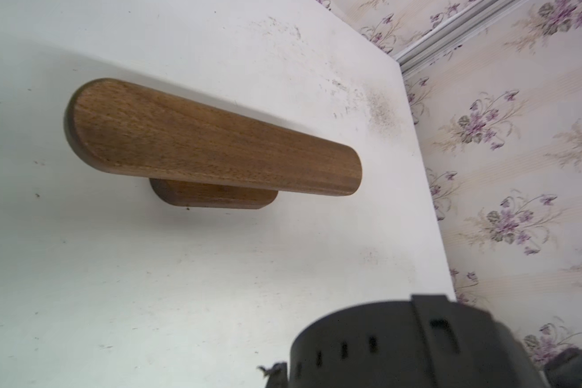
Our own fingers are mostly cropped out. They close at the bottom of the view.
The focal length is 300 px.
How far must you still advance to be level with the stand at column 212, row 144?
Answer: About 13.8 cm along the axis.
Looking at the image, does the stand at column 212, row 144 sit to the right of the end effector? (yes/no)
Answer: No.
